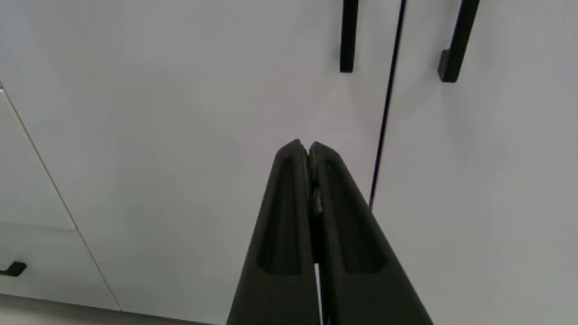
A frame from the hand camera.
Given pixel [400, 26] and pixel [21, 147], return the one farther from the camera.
pixel [21, 147]

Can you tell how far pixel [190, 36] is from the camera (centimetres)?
33.2

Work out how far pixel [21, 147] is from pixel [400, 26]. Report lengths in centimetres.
42.5

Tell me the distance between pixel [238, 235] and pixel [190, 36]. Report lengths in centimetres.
25.0

